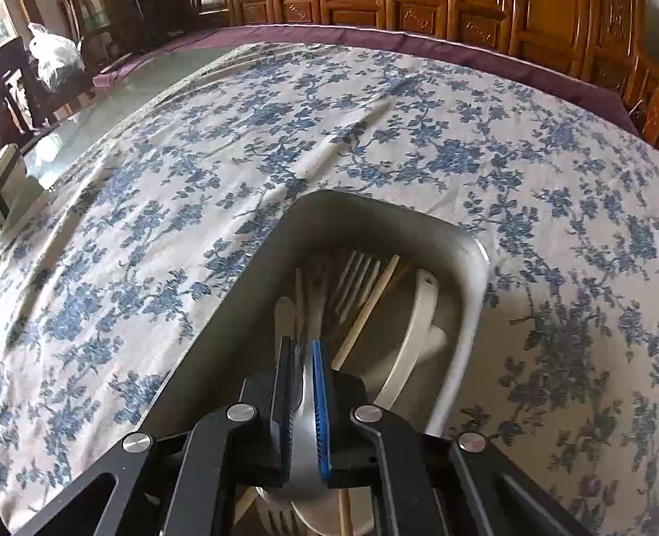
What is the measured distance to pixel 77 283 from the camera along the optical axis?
9.57 inches

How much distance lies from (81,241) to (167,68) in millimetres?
514

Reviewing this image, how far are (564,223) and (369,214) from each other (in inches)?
7.76

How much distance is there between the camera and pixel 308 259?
228mm

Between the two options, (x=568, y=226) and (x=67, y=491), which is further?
(x=568, y=226)

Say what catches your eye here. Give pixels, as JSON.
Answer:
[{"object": "steel tray", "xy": [470, 333]}]

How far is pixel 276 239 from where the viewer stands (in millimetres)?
193

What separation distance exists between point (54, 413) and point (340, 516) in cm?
22.1

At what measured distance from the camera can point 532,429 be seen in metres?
0.159

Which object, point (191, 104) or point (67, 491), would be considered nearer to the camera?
point (67, 491)

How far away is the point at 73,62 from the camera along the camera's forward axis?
3.405 ft

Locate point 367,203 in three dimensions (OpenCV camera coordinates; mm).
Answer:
(23, -39, 200)

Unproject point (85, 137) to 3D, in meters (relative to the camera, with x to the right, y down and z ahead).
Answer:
(-0.414, -0.226, 0.426)

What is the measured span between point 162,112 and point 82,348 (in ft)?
1.249

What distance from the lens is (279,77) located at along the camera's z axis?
447 millimetres

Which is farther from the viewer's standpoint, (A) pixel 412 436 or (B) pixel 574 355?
(B) pixel 574 355

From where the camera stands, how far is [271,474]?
2.54 inches

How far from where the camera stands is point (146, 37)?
1129mm
